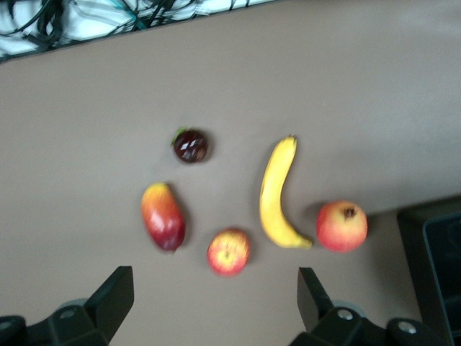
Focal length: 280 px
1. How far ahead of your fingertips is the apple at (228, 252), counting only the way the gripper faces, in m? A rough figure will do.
0.27 m
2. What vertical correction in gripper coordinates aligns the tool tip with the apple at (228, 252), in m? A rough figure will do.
down by 0.08 m
